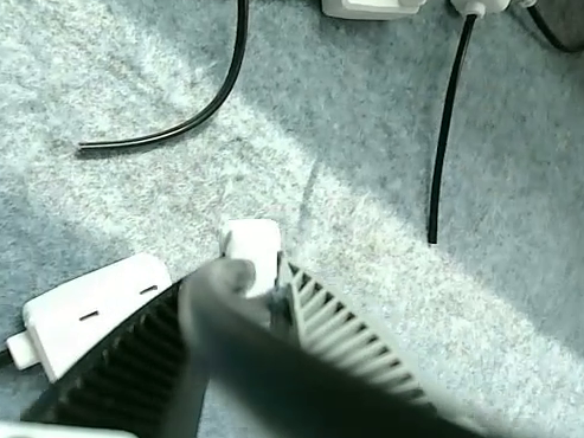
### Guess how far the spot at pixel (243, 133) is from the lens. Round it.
About 23 centimetres from the camera.

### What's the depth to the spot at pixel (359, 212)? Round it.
Depth: 28 centimetres.

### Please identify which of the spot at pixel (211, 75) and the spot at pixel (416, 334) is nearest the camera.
It's the spot at pixel (211, 75).

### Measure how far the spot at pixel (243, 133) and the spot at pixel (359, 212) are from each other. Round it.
It comes to 8 centimetres.

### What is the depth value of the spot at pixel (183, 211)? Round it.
22 centimetres from the camera.

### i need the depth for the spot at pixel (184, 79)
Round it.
21 centimetres or so.

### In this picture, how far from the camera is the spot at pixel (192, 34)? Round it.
Close to 21 centimetres.

